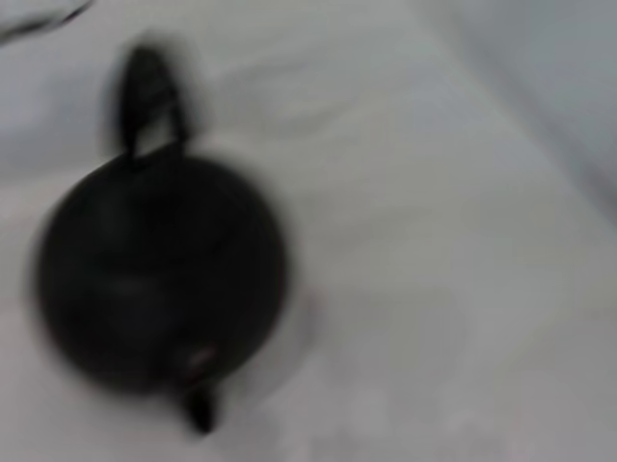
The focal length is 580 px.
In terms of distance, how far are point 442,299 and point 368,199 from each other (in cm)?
10.4

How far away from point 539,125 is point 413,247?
0.584 ft

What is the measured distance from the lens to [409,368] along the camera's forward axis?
35.1 cm

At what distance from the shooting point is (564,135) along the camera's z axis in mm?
488

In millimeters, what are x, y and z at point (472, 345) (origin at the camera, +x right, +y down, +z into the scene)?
(98, 70, 364)

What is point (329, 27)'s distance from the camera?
618 mm

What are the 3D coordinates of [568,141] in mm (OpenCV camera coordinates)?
(209, -76, 487)

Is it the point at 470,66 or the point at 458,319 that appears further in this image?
the point at 470,66

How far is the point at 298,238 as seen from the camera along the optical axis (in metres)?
0.421

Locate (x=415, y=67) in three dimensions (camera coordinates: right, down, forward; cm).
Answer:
(9.9, -16.1, 57.4)

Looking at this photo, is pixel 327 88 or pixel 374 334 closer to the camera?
pixel 374 334

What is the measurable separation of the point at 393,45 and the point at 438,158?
17.3 centimetres

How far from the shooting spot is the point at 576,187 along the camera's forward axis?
471mm

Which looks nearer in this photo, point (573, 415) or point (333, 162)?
point (573, 415)

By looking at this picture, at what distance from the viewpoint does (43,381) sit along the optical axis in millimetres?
338

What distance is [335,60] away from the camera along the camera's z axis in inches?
22.77

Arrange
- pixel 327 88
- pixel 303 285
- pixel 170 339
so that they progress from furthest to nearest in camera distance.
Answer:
pixel 327 88, pixel 303 285, pixel 170 339

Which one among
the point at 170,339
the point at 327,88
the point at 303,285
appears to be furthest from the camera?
the point at 327,88

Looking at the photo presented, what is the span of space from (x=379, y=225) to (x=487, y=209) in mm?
86

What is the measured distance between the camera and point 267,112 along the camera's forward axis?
51.8 cm

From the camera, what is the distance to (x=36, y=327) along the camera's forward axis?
14.25 inches

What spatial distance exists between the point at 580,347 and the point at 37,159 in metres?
0.417

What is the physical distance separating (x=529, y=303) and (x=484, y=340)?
0.046 meters
